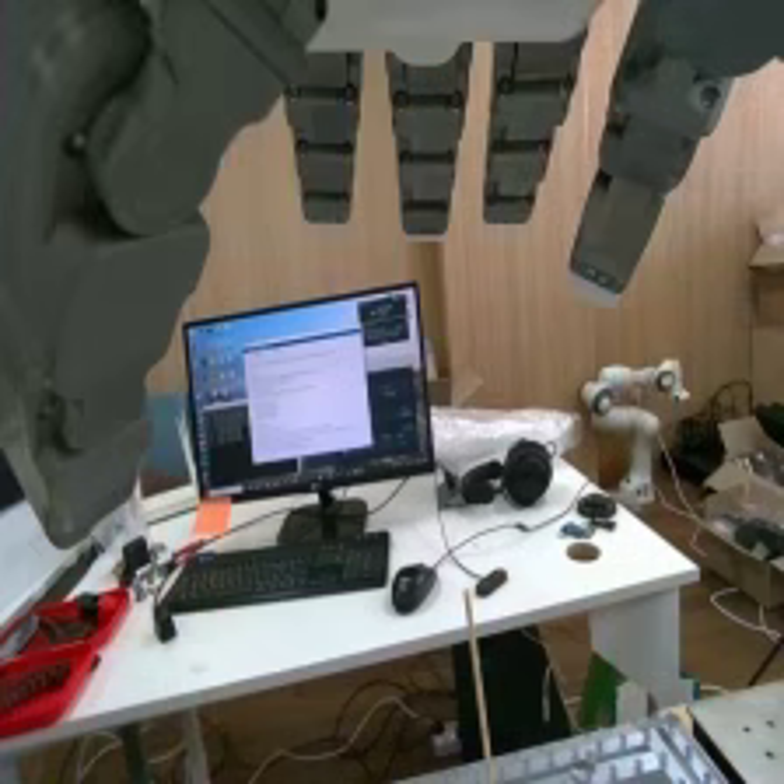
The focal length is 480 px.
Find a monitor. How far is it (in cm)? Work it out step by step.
Location: (320, 397)
Opposite edges: (195, 428), (425, 405)
Span in the image = sqrt((425 - 195)^2 + (428 - 405)^2) = 231 px
True span ≈ 52.3 cm
Distance from the camera = focal length * true span / span in the image = 480 * 52.3 / 231 = 108.7 cm
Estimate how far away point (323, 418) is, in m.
1.078
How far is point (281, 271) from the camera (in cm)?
273.0
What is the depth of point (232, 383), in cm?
108.5
